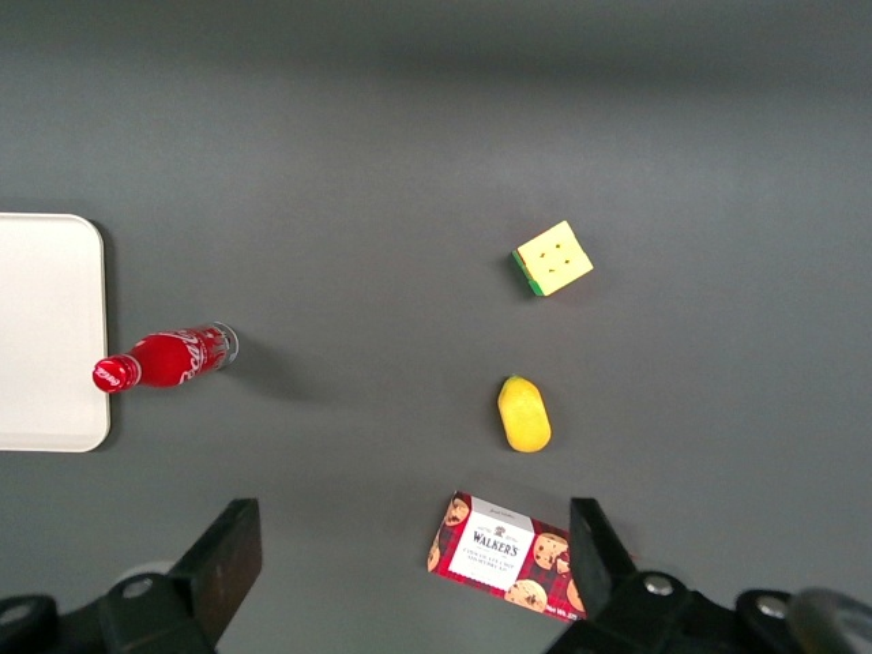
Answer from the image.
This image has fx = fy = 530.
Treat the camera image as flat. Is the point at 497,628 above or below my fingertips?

below

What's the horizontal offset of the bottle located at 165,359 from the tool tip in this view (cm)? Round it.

left 24 cm

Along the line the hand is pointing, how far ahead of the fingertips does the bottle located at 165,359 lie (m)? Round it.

approximately 0.31 m

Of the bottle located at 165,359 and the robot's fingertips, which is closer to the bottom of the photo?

the robot's fingertips

